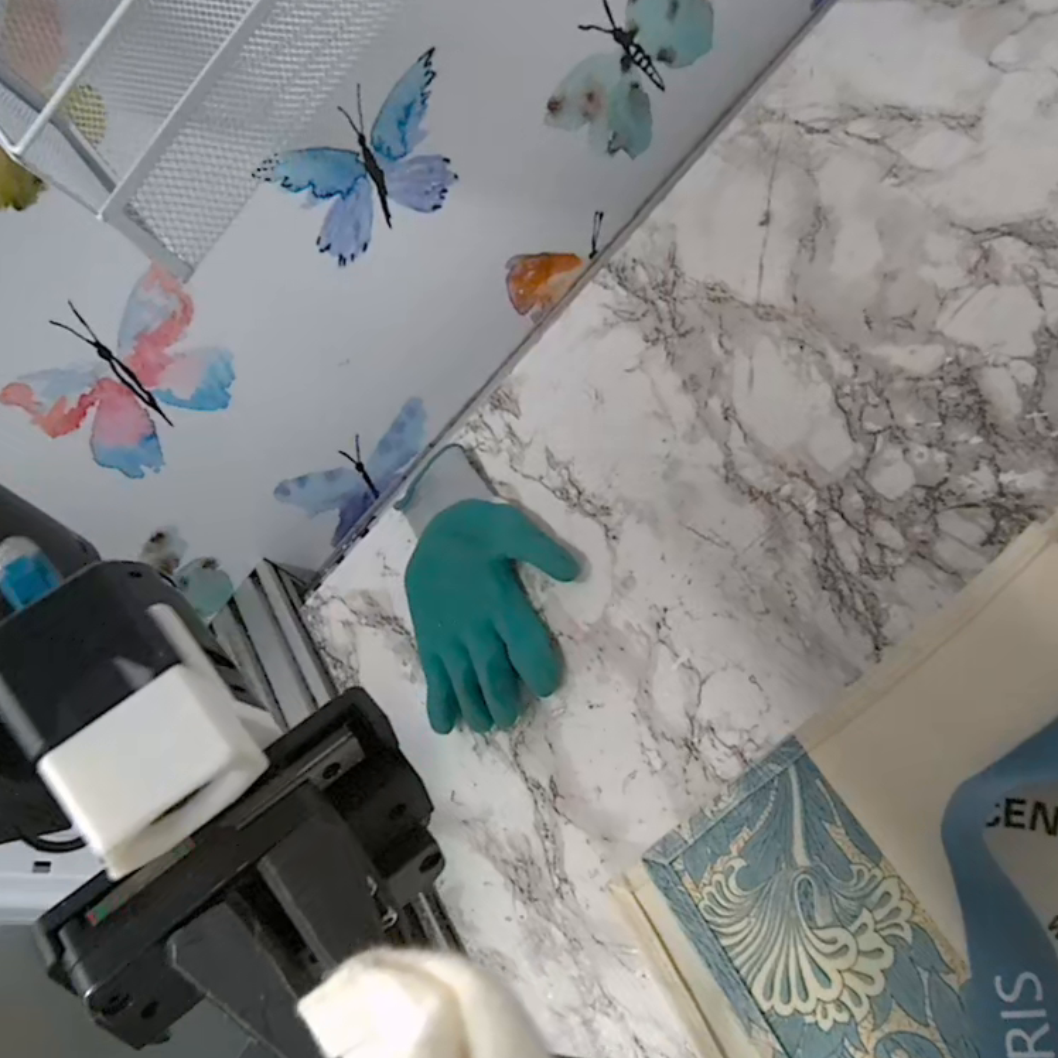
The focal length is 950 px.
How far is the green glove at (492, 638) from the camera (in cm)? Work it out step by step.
True span ~ 15.4 cm
Edges: (492, 501), (492, 729)
Span in the image = 729 - 501 = 228 px
Depth = focal length * true span / span in the image = 950 * 15.4 / 228 = 64.2 cm
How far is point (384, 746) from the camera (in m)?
0.255
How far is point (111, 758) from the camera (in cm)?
16.4
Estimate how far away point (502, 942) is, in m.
0.569
